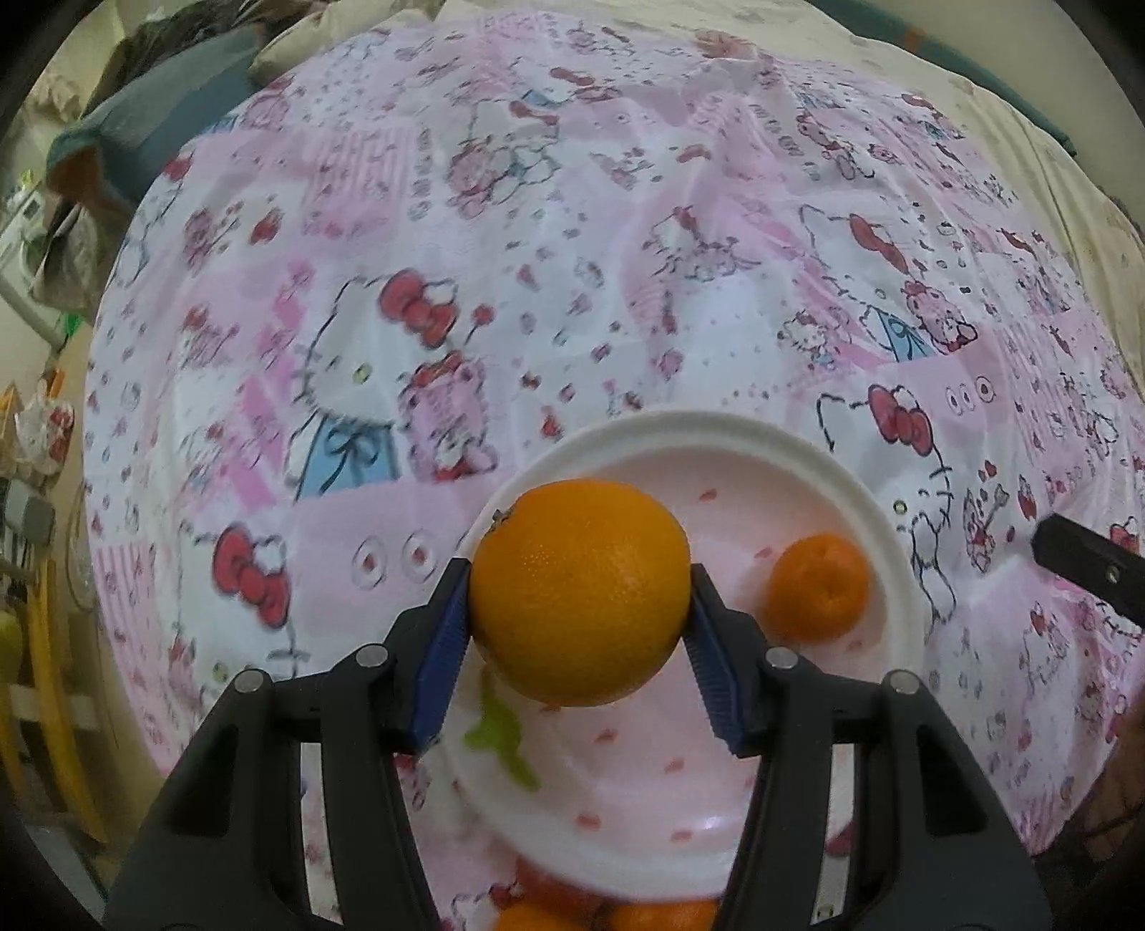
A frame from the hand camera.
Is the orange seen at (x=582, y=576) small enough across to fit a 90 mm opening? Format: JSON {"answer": true}
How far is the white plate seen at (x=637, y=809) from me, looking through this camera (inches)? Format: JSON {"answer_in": 5.1}
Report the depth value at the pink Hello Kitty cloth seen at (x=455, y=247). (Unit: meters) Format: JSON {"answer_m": 0.232}
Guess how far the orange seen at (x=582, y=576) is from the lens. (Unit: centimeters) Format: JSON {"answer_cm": 9.2}
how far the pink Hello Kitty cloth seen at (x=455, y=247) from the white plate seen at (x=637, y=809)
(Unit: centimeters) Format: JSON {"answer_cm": 29.5}
